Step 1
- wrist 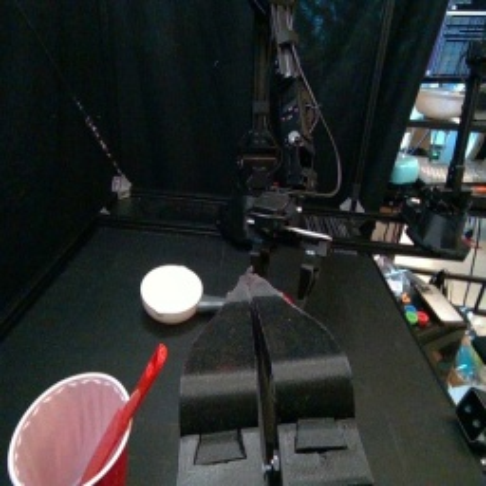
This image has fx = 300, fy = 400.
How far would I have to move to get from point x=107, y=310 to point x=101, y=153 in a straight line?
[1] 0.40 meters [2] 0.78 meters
1
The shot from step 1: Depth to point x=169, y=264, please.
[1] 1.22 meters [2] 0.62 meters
2
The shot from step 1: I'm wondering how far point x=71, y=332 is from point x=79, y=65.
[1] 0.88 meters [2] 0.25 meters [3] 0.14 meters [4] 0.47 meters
4
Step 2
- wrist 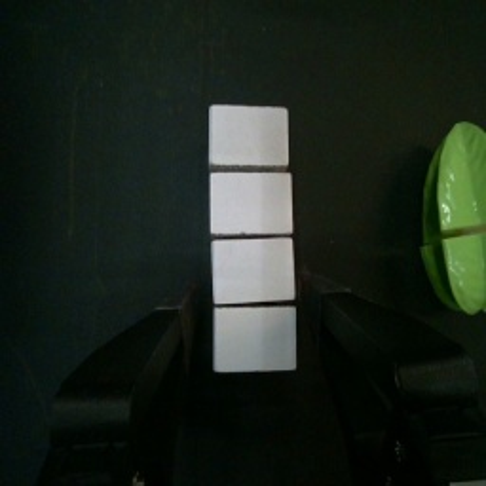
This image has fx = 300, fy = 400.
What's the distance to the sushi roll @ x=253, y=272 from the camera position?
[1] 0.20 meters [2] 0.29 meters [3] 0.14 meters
3
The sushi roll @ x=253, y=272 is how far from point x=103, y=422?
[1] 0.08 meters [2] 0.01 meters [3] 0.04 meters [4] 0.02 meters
1
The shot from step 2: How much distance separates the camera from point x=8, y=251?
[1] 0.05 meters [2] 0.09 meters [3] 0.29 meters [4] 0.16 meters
4
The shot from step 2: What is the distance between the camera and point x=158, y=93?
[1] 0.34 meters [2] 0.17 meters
2
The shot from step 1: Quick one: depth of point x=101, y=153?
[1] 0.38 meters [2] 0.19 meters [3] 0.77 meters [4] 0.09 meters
3
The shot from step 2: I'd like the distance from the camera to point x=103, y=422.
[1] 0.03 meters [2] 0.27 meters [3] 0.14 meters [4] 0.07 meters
4
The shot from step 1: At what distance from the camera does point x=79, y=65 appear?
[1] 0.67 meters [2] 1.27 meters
1
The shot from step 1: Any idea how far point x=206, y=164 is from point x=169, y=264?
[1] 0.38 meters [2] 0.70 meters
1
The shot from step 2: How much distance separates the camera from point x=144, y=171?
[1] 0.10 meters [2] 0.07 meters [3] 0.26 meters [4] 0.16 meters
4
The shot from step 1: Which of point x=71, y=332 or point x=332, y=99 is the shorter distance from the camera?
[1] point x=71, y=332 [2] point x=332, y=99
1
